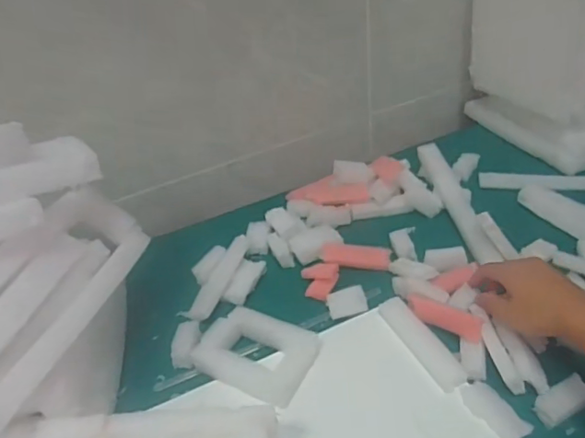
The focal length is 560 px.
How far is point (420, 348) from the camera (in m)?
0.587
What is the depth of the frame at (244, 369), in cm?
58.7
